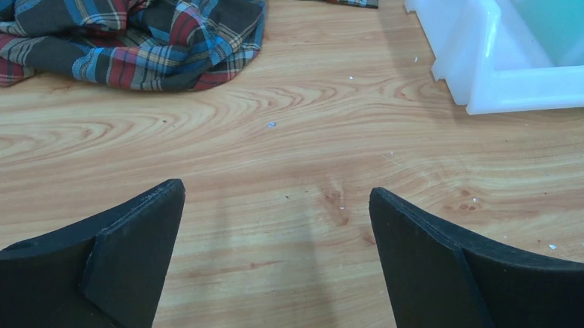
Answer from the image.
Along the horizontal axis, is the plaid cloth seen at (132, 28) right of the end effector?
No
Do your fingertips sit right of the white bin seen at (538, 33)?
No
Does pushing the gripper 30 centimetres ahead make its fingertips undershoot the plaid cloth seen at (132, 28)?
No
